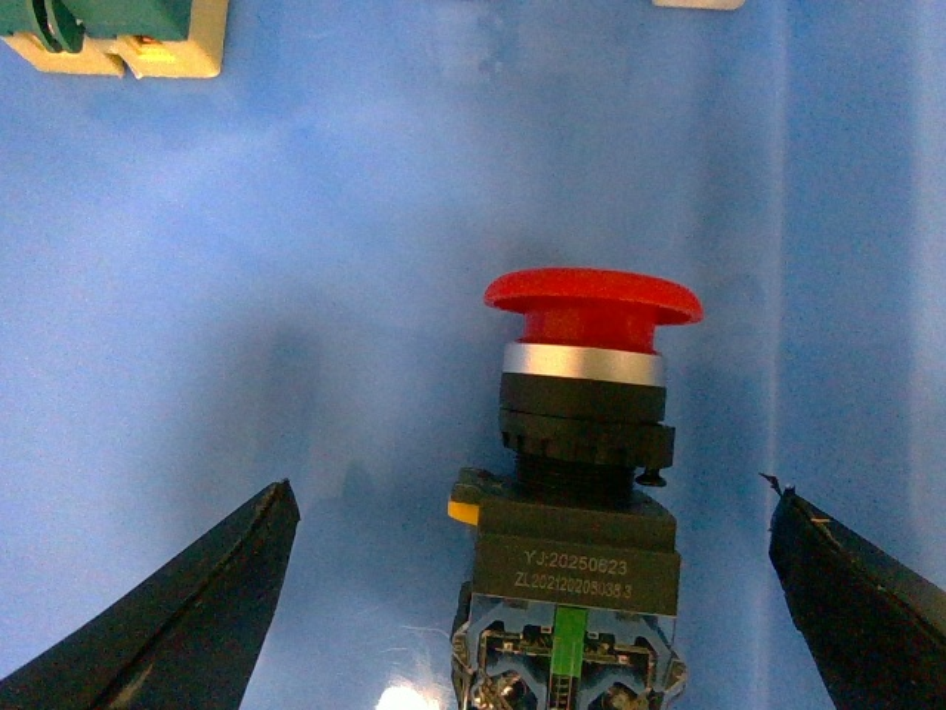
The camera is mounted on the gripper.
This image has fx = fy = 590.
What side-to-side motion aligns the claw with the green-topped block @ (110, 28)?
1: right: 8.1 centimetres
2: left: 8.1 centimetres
2

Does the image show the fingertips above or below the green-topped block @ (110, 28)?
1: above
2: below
2

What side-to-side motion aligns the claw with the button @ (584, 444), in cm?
Right: 0.9 centimetres

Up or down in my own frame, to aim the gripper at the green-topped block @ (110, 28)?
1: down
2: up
2

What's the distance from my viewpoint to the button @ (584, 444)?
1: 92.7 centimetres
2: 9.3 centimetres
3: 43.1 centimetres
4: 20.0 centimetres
2

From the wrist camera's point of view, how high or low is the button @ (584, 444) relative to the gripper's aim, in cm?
Up: 1.2 centimetres

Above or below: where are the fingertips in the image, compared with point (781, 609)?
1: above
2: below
1

